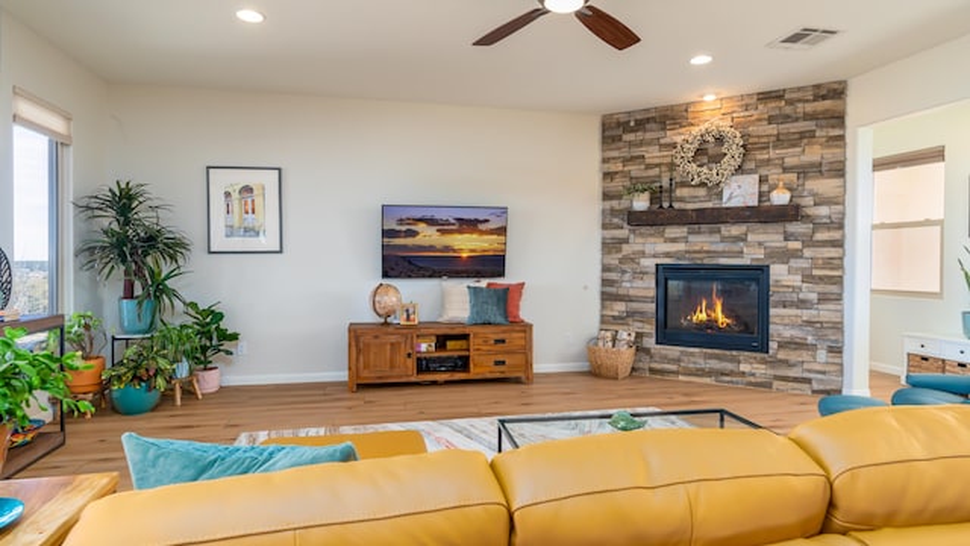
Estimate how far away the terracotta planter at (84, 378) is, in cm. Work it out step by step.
Edge pixels: (88, 356), (88, 394)
Actual size ≈ 27.8 cm
Size in pixels = 394 - 356 = 38 px
Focal length ≈ 520 px
Distance = focal length × actual size / size in pixels = 520 × 27.8 / 38 = 380.4 cm
